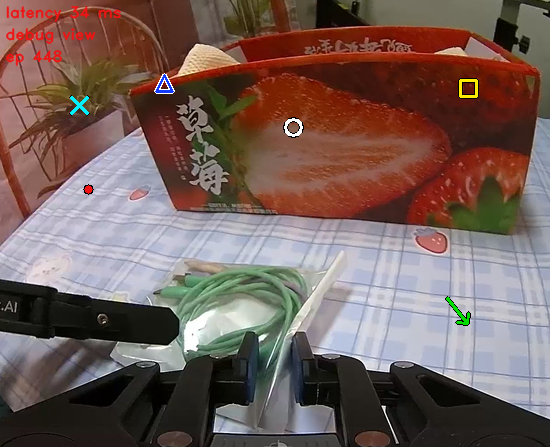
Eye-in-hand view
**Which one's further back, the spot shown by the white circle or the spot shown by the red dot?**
spot shown by the red dot

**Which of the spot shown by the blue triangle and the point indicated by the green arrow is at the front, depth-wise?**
point indicated by the green arrow

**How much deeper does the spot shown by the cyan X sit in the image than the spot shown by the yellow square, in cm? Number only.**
39.4

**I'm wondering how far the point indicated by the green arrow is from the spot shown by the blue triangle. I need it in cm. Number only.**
26.7

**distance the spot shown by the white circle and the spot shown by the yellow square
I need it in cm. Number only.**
12.0

